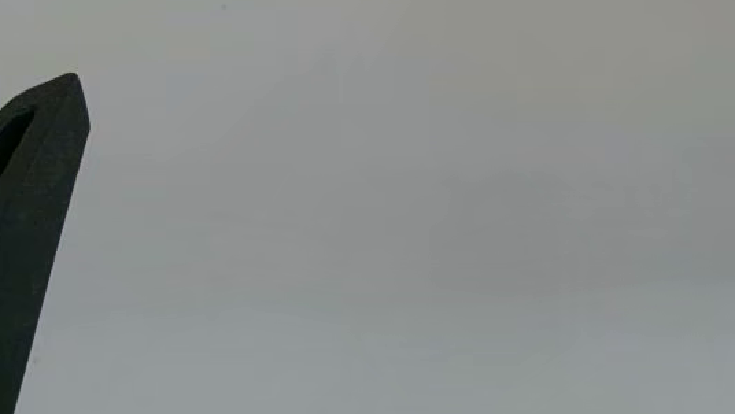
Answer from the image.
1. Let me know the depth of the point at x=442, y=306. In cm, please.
About 35.7 cm from the camera.
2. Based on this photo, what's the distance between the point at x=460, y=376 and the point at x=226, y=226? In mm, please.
Looks like 121 mm.
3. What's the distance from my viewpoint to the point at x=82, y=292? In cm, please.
Its depth is about 36.1 cm.
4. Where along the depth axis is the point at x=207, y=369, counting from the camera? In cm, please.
About 33.6 cm.
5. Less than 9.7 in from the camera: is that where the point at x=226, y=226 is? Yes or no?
No.
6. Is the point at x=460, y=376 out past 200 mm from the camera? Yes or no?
Yes.
